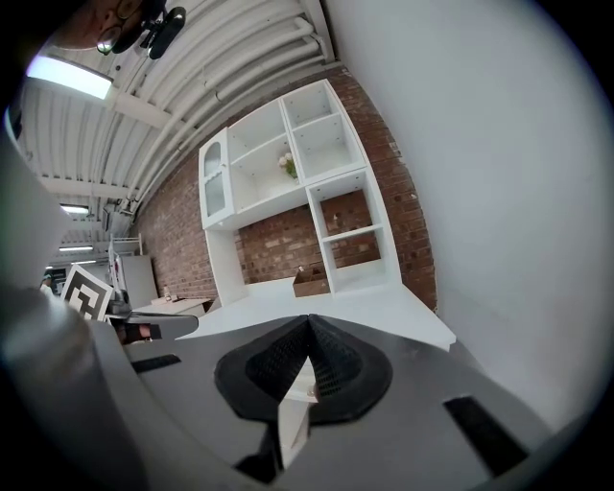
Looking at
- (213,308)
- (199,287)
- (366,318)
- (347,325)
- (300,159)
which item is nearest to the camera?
(347,325)

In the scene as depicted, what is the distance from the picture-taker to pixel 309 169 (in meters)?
0.747

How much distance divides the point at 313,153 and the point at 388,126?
564mm

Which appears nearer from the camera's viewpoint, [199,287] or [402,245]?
[402,245]

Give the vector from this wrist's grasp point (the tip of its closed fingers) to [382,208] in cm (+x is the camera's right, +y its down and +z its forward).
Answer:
(29.9, -19.5, 42.7)

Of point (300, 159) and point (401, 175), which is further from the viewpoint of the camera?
point (401, 175)

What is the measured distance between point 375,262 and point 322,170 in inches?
24.67

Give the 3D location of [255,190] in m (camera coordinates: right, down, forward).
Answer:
(-0.377, -0.382, 0.959)

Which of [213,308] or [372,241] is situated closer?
[372,241]

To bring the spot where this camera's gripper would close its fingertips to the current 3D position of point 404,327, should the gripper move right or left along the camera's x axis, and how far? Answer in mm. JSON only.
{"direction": "right", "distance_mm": 225}

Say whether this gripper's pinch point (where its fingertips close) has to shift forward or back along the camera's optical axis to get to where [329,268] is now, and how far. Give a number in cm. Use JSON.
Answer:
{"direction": "forward", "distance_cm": 51.0}

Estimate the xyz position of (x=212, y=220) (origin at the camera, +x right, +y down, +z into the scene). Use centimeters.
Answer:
(-58.0, -14.6, 77.4)

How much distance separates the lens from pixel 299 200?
2.600ft

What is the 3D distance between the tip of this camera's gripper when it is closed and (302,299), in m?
0.601

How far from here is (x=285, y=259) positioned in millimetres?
998

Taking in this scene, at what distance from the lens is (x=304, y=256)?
95.7 cm

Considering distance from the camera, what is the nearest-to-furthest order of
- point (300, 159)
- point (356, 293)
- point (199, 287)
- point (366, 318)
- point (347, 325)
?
point (347, 325) → point (366, 318) → point (356, 293) → point (300, 159) → point (199, 287)

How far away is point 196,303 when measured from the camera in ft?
3.692

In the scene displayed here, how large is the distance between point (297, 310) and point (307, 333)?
1.622ft

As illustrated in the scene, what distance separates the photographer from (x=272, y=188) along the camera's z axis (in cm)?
93.0

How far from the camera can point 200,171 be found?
2.666 feet

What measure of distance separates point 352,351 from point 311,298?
2.062 feet

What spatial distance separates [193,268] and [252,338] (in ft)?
5.819

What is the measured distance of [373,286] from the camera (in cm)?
55.8

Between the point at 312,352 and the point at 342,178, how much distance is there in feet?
2.056

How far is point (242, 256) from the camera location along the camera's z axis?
43.65 inches

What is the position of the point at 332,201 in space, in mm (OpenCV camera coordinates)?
(148, -266, 882)
